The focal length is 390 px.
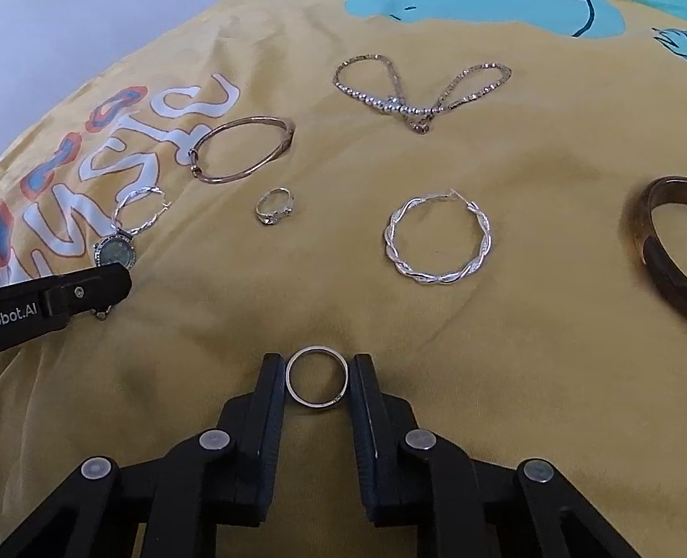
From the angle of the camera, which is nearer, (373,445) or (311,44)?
(373,445)

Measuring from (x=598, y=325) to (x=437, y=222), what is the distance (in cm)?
7.1

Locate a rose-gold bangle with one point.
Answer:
[244, 148]

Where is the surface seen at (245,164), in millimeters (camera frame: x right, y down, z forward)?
(-54, -63, 205)

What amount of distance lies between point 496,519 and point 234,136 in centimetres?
23.6

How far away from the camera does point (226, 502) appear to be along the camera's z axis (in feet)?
0.211

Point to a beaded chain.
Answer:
(419, 111)

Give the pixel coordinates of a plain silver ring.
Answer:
(318, 404)

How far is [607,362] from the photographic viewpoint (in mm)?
96

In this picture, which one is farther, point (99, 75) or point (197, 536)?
point (99, 75)

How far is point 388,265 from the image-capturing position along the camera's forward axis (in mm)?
138

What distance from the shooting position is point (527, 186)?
14.4cm

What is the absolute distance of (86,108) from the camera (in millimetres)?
399

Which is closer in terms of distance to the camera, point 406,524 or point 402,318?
point 406,524

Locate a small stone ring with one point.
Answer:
(275, 206)

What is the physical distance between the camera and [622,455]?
0.078 meters

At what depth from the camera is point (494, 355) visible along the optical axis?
0.108 meters

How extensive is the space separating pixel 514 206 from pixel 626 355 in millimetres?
71

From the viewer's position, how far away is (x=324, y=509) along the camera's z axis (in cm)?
9.1

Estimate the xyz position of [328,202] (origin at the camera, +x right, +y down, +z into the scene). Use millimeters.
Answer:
(-6, -33, 167)

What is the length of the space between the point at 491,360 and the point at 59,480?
0.153 meters

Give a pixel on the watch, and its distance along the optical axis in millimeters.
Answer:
(115, 252), 175 millimeters
